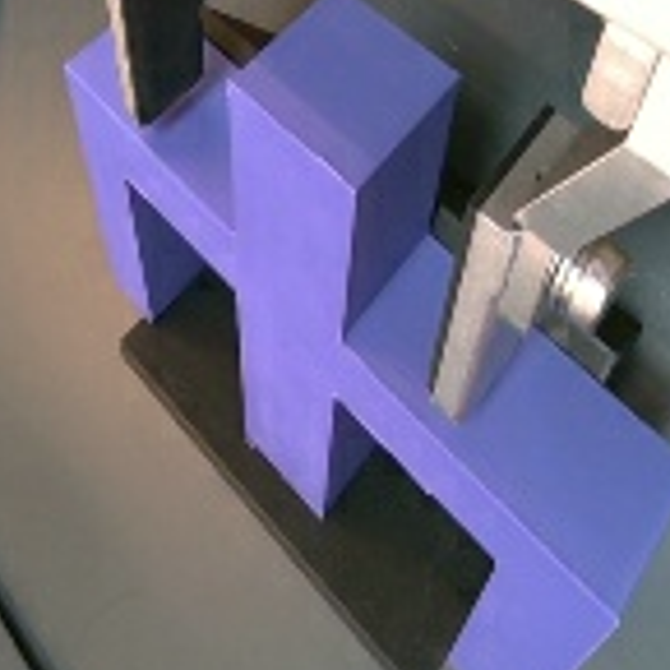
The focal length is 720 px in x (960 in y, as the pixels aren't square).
<question>Does the spot at (x=542, y=344) lie beyond 0.2 meters of the camera?</question>
<answer>no</answer>
<question>Of the spot at (x=390, y=344) and the spot at (x=117, y=616), which one is farther from the camera?</question>
<answer>That would be the spot at (x=117, y=616).</answer>
<question>Along the optical axis, what's the offset from the spot at (x=616, y=635) to the spot at (x=85, y=39)?</question>
<answer>Depth difference is 0.07 meters.</answer>
<question>What's the 3D distance the spot at (x=390, y=344) to the spot at (x=117, y=616)?</question>
<answer>Straight line: 0.19 meters.</answer>
